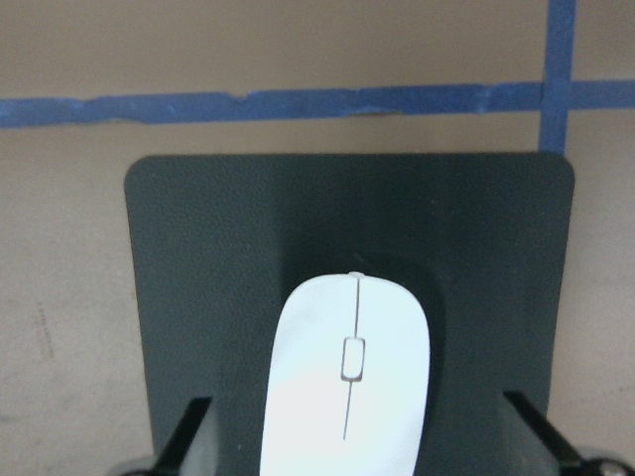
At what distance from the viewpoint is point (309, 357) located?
0.160 m

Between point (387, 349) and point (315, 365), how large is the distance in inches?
1.02

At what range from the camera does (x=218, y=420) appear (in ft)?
0.622

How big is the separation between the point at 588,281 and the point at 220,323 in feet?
0.477

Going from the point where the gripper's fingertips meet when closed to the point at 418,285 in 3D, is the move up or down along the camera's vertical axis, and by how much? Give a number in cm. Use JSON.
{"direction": "up", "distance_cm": 3.9}

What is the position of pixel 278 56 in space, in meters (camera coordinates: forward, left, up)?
(0.157, 0.014, 0.062)

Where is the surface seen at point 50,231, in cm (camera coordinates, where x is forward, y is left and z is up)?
(16.9, 9.9, 0.2)

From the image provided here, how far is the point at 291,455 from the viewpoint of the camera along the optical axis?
0.169m

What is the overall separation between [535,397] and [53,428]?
200 mm

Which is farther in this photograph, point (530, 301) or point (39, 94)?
point (530, 301)

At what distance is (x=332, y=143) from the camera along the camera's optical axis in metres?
0.165

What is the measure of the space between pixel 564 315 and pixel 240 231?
0.434ft

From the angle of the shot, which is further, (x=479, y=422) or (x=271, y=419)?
(x=479, y=422)

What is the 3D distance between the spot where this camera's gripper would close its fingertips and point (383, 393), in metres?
0.011

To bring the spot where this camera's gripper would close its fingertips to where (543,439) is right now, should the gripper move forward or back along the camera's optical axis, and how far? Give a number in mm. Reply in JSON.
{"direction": "back", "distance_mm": 46}

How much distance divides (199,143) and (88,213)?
0.049 metres

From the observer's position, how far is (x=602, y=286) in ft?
0.598

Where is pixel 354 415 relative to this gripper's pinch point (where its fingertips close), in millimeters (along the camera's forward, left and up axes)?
(4, -1, -5)

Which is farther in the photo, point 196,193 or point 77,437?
point 77,437

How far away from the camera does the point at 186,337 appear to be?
18.0cm

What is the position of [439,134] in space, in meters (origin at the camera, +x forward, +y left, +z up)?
(0.165, -0.043, 0.037)

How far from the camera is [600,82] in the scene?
163 millimetres

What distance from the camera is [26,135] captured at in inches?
6.31

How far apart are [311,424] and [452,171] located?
0.105 metres

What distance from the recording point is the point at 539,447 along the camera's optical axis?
4.52 inches
